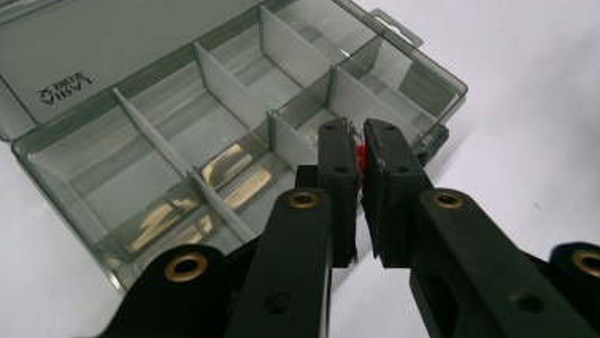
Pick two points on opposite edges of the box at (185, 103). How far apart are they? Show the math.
Physical span ≈ 20.4 cm
Endpoints: (20, 164), (389, 29)
Span in the image = √((389 − 20)² + (164 − 29)²) = 393 px
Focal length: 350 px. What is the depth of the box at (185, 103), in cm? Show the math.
Distance = focal length × physical span / span in the image = 350 × 20.4 / 393 = 18.2 cm
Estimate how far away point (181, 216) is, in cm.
17.8
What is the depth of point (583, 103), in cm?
27.2
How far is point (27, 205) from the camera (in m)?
0.178
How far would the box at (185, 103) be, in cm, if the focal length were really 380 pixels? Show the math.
Distance = focal length × physical span / span in the image = 380 × 20.4 / 393 = 19.7 cm
